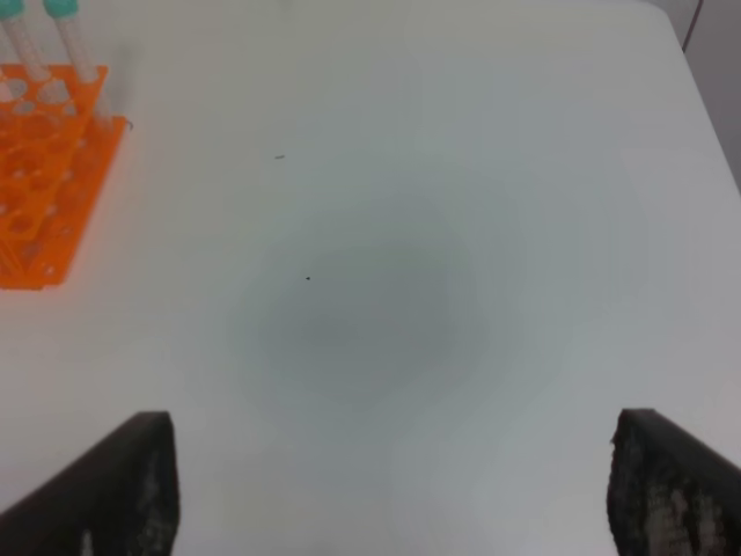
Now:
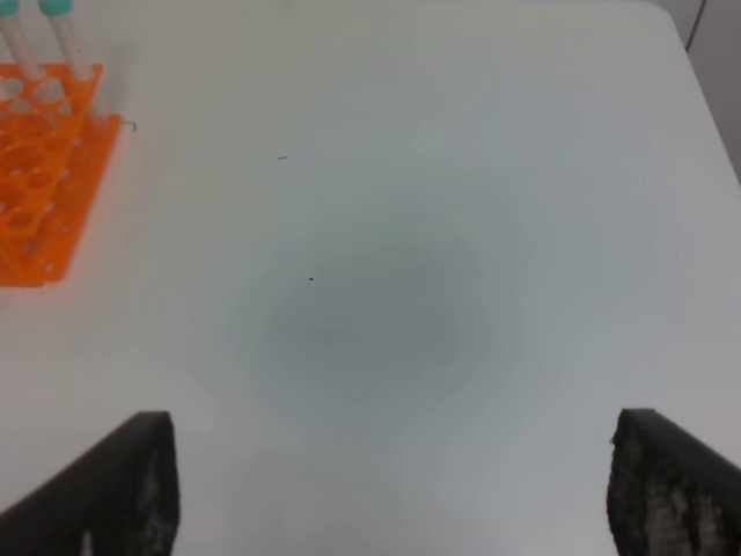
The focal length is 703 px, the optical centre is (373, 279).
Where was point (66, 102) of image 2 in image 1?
[70, 103]
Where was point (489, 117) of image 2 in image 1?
[494, 124]
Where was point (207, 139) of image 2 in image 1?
[211, 142]
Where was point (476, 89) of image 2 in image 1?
[481, 96]
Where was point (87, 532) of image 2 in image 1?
on the gripper
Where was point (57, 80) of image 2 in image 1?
[61, 81]
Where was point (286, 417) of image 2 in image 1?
[286, 424]
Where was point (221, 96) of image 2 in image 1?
[226, 100]
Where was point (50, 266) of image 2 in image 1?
[50, 269]
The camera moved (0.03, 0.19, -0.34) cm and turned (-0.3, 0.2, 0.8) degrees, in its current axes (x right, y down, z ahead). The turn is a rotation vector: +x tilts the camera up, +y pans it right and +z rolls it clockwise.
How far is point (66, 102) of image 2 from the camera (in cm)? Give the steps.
Same point in image 1: (70, 103)
Lens distortion: small
With the camera's turn undone = (70, 103) rotated by (0.3, -0.2, -0.8) degrees = (64, 103)
Shift in x = 64 - 66 = -2 px, too small to triangulate
Estimated depth: about 50.2 cm
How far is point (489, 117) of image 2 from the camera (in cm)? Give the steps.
Same point in image 1: (494, 124)
Lens distortion: small
With the camera's turn undone = (494, 124) rotated by (0.3, -0.2, -0.8) degrees = (489, 119)
Shift in y = 119 - 117 = 2 px, too small to triangulate
Estimated depth: about 58.2 cm
